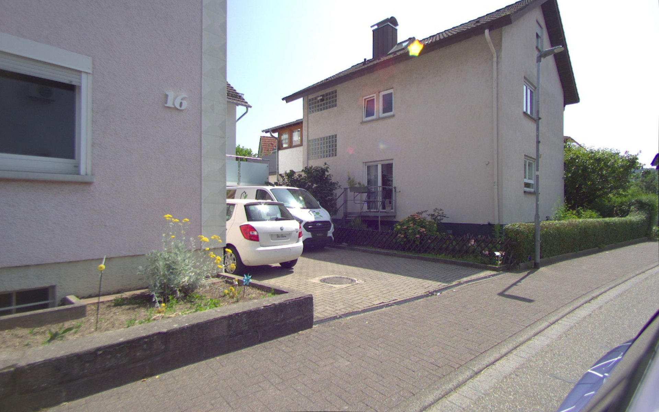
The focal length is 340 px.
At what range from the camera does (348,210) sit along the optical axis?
595 inches

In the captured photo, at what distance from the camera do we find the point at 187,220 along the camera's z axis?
4.92 meters

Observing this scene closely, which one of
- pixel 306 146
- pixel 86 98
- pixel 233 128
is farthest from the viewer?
pixel 306 146

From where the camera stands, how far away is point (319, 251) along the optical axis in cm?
1010

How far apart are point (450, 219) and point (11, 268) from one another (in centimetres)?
1121

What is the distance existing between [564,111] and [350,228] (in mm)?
13106

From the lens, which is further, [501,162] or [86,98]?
[501,162]

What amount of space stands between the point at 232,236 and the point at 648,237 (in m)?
16.6

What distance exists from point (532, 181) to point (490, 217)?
13.5 ft

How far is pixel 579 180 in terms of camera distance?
17.1 m

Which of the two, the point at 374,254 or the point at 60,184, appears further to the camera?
the point at 374,254

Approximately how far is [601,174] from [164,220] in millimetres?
21004

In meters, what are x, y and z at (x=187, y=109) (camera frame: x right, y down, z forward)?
(-2.00, -1.30, 4.95)

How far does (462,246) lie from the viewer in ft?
28.0

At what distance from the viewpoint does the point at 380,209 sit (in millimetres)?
14035

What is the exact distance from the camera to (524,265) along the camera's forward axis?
25.2ft

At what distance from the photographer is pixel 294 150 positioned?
19.2 m

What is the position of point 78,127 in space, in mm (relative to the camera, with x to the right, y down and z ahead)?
(-2909, -852, 4024)

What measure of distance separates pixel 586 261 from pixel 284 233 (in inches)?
301

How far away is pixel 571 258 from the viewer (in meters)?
9.08

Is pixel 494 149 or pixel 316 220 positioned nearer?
pixel 316 220

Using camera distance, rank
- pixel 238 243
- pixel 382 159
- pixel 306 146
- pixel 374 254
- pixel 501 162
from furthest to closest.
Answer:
pixel 306 146 → pixel 382 159 → pixel 501 162 → pixel 374 254 → pixel 238 243

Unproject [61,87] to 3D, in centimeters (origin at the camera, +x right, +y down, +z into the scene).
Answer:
(-315, -132, 408)
